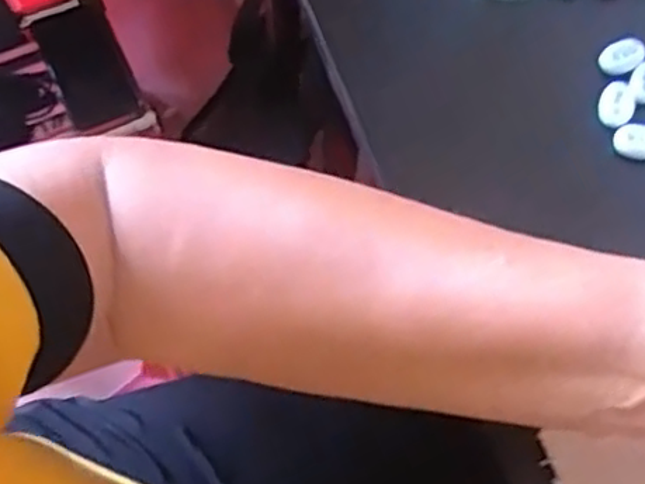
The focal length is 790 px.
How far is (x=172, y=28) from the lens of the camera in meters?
1.22

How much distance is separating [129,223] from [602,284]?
163 millimetres

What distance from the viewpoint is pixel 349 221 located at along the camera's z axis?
10.79 inches

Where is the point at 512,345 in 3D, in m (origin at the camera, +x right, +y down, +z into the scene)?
(0.059, 0.032, 0.241)

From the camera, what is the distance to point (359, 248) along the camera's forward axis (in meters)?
0.27

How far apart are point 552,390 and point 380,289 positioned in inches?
2.50

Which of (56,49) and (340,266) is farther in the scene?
(56,49)

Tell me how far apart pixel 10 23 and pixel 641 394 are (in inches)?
32.89

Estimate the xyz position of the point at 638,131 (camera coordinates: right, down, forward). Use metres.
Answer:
(0.147, -0.051, 0.357)

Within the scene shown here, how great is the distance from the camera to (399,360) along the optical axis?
0.887ft

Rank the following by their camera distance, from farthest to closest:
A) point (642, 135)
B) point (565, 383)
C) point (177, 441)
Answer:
point (177, 441) → point (642, 135) → point (565, 383)

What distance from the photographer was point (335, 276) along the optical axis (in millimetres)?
263

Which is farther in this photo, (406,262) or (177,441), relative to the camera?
(177,441)

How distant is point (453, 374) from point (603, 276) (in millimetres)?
60

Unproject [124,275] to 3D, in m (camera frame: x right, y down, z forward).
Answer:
(-0.072, 0.012, 0.295)

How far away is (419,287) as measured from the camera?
25.3 centimetres

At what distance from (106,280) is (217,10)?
3.224ft

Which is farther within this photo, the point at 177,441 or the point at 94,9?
the point at 94,9

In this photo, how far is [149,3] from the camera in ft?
3.85

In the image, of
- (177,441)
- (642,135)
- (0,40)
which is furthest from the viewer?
(0,40)

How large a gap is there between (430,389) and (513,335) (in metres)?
0.05

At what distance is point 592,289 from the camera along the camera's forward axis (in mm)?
235

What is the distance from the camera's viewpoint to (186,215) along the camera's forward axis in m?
0.28
